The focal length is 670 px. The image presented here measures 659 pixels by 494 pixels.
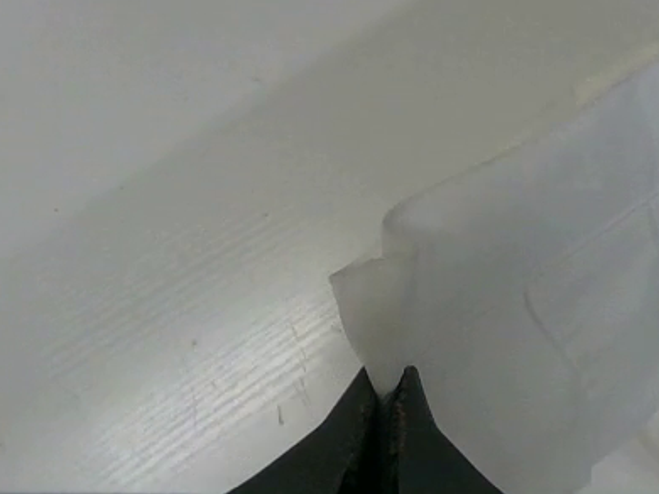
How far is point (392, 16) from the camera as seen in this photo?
0.329 metres

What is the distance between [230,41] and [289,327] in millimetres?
139

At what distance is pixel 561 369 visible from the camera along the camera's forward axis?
0.946ft

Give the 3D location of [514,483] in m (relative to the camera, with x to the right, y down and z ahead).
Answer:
(0.086, 0.110, 0.294)

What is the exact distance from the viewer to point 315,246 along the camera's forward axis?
32.1 cm

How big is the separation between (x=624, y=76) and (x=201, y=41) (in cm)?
20.3

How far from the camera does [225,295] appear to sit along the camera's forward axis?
0.322 meters

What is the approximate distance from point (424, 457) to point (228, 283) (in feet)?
0.788

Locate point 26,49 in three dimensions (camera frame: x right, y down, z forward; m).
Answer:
(-0.141, -0.091, 0.339)

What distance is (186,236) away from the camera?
326mm

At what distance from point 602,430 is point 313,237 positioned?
0.165 meters

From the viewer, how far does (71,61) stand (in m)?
0.337

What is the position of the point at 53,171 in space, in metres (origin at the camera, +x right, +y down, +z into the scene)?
(-0.128, -0.034, 0.333)

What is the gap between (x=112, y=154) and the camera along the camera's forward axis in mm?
332

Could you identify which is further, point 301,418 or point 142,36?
point 142,36

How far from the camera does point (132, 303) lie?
12.77 inches

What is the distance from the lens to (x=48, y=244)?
1.081ft

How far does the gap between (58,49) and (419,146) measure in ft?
0.579

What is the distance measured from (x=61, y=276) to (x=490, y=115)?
0.217 m
